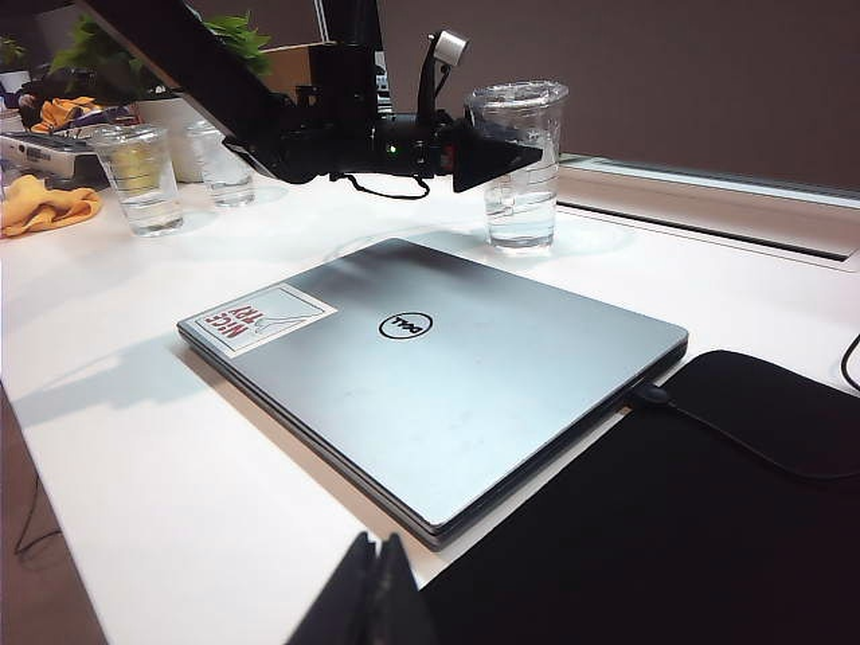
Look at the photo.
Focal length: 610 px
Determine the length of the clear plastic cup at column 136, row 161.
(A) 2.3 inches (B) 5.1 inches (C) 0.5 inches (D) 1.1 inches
(B)
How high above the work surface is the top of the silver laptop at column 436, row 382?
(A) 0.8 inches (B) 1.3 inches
(A)
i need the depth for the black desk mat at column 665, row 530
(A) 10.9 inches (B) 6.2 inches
(A)
